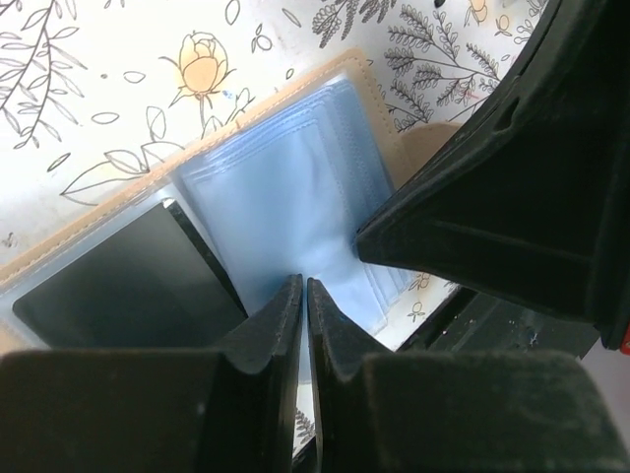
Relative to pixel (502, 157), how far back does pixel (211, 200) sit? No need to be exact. 3 centimetres more distance.
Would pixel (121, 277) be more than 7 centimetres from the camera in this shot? Yes.
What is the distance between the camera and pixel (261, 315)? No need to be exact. It's roughly 10 centimetres from the lens.
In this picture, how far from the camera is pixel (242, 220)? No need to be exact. Pixel (242, 220) sits about 14 centimetres away.
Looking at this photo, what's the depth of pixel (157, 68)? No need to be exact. 12 centimetres from the camera.
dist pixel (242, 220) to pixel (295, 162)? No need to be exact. That's roughly 3 centimetres.
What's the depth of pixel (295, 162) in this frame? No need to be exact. Close to 14 centimetres.
